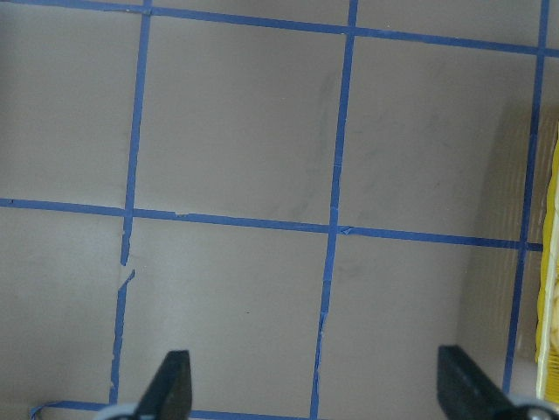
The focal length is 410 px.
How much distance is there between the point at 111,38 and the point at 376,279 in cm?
42.3

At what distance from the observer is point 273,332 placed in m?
0.488

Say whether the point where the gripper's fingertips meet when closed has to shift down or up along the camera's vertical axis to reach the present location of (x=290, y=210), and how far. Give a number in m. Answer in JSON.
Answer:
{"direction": "up", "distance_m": 0.059}

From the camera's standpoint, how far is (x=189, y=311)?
0.484m

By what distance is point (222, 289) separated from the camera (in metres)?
0.485

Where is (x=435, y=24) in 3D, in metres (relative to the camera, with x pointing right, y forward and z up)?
(0.185, 0.483, 0.224)

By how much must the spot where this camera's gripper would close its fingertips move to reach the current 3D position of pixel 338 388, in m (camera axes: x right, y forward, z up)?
(0.058, 0.333, -0.157)

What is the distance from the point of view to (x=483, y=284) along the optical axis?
0.495 meters

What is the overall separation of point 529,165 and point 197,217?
40.7 centimetres

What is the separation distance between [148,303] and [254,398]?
17.2 cm

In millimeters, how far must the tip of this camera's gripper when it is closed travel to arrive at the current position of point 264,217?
329

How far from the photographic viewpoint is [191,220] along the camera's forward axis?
481 mm

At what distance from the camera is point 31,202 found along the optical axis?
1.556 ft

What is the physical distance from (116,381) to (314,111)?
0.399m

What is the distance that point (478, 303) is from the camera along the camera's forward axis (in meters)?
0.496

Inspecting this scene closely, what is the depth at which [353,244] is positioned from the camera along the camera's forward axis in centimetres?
48.8

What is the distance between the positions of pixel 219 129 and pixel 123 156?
0.117 m

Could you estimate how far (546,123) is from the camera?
491 mm

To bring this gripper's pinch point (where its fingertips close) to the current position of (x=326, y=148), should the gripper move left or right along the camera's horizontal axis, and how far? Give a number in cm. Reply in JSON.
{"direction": "right", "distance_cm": 4.2}

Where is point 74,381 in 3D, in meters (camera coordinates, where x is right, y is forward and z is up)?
(-0.246, 0.483, -0.203)

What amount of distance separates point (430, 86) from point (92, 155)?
16.09 inches

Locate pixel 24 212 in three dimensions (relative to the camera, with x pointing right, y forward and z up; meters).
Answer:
(-0.300, 0.474, 0.000)
